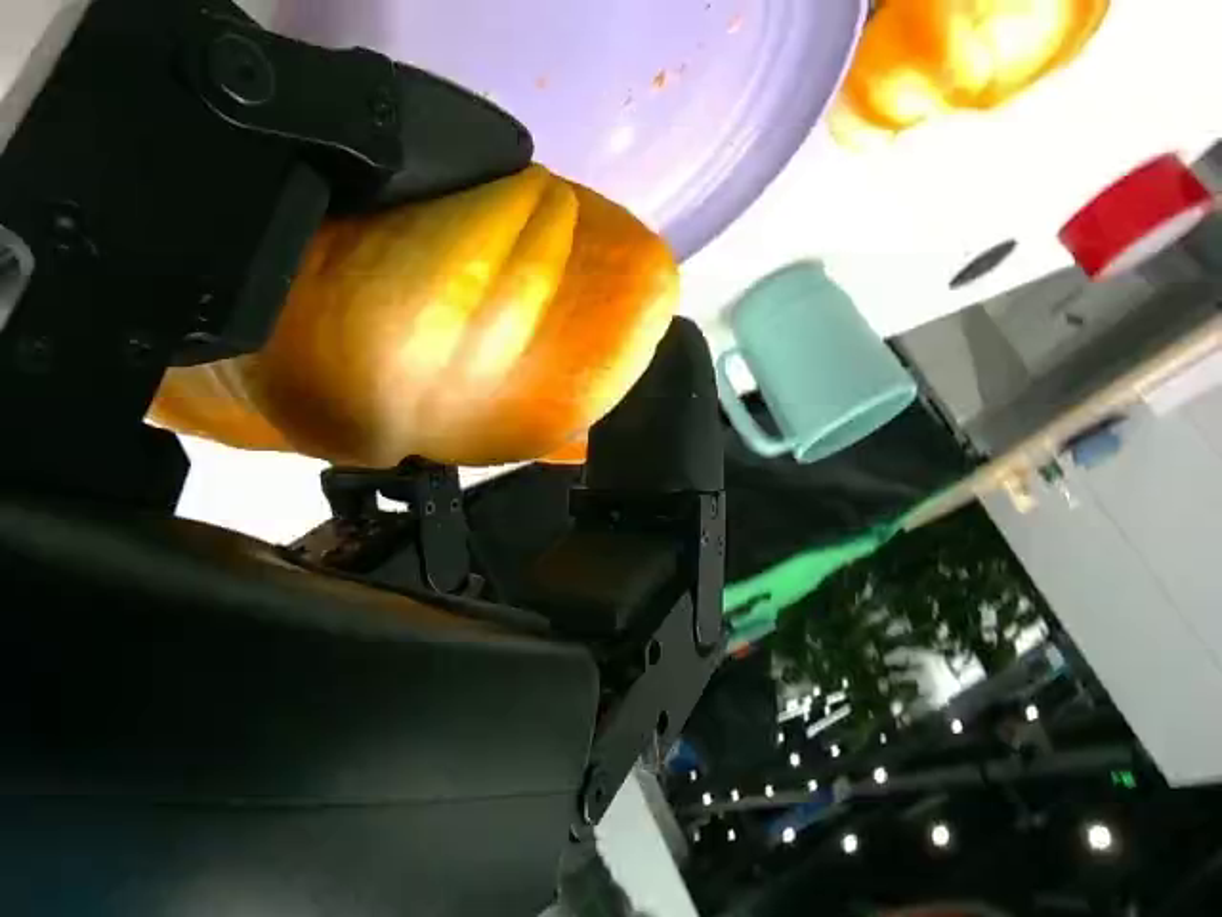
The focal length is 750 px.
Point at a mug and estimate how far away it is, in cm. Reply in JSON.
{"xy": [812, 375], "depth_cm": 40.2}
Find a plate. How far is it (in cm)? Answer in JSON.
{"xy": [631, 96], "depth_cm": 24.3}
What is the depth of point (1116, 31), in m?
0.358
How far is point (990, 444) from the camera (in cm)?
204.4
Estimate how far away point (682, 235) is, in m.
0.302
